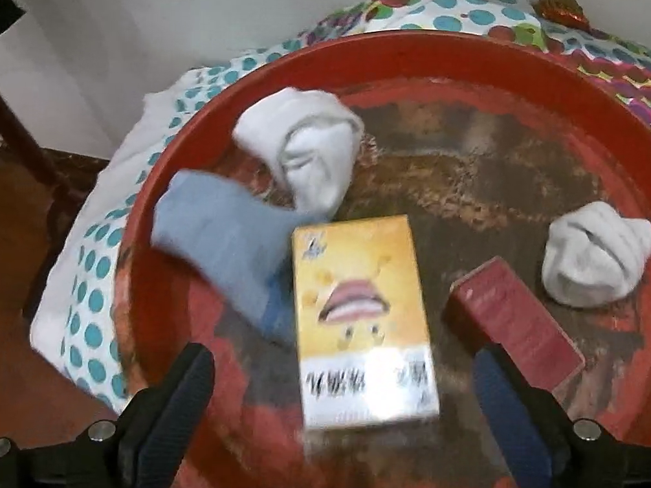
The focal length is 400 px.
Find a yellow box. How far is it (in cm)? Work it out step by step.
Location: (364, 345)
Edges: (297, 330), (425, 315)
Apparent size = sqrt((425 - 297)^2 + (330 - 315)^2) = 129 px
Actual size: about 5.1 cm
Distance from the camera = focal length * actual size / apparent size = 400 * 5.1 / 129 = 15.8 cm
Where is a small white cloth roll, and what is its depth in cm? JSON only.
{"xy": [598, 251], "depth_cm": 16.2}
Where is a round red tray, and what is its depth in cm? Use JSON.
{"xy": [486, 140], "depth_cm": 24.7}
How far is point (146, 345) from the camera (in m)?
0.160
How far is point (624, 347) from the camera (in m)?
0.164
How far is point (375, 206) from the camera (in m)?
0.226
